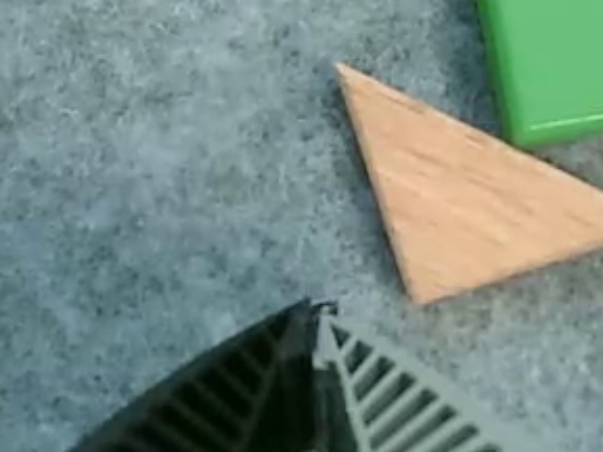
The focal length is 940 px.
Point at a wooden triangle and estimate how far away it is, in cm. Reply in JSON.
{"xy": [478, 212], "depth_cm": 12.6}
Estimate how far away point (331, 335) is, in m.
0.118
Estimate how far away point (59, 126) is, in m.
0.138
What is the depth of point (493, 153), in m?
0.126
